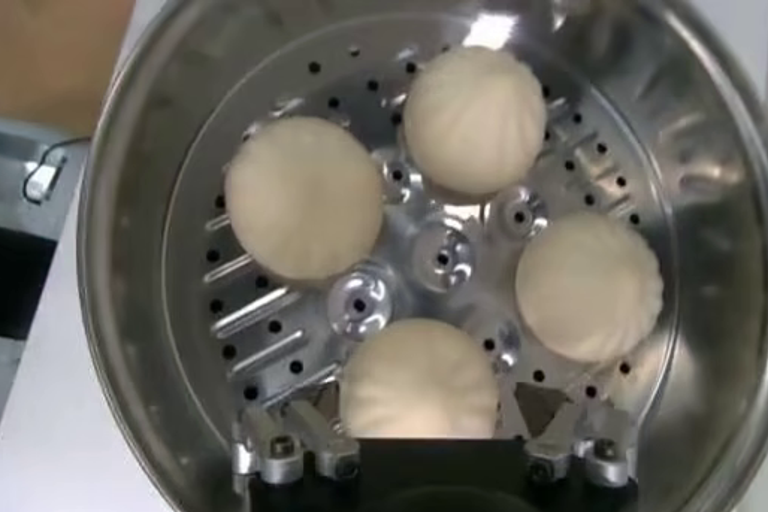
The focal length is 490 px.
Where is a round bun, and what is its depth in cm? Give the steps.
Position in the image: (304, 182)
Opposite edges: (304, 118), (304, 279)
Apparent span = 279 - 118 = 161 px
Real span ≈ 7.5 cm
Distance = focal length × real span / apparent span = 490 × 7.5 / 161 = 22.8 cm
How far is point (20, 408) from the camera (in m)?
0.35
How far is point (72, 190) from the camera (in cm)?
86.9
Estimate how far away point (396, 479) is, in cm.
14.1
